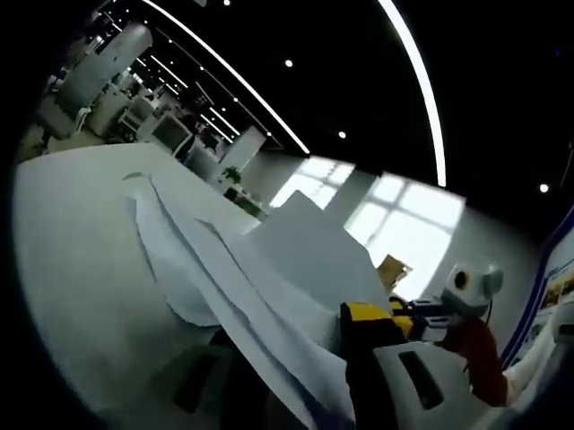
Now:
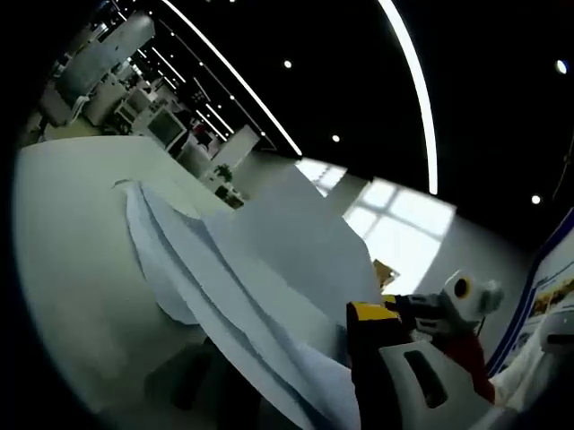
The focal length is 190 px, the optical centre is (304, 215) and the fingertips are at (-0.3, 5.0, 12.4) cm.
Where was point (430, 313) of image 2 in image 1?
[439, 311]
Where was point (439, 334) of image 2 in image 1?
[451, 326]
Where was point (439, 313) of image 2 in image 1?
[448, 308]
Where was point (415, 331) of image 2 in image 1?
[427, 327]
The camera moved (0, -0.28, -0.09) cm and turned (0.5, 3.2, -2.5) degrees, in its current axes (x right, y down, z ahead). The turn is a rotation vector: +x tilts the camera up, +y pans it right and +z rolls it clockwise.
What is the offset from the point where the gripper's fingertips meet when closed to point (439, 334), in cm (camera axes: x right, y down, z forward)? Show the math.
In image 1: (451, 326)
Lens distortion: too large to triangulate
Depth by eye ≈ 15.1 cm
Right of the camera ≈ 16.5 cm
Down from the camera ≈ 14.5 cm
From the fingertips = (right, down, depth) − fingertips = (16.5, 14.5, 15.1) − (-0.3, 5.0, 12.4) = (16.8, 9.5, 2.7) cm
Would the fingertips close on that exact spot? no
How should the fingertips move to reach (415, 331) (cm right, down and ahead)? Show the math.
In image 1: (427, 327)
Lens distortion: too large to triangulate
Depth by eye ≈ 16.0 cm
Right of the camera ≈ 12.8 cm
Down from the camera ≈ 13.3 cm
From the fingertips = (right, down, depth) − fingertips = (12.8, 13.3, 16.0) − (-0.3, 5.0, 12.4) = (13.1, 8.3, 3.6) cm
Would the fingertips close on that exact spot? no
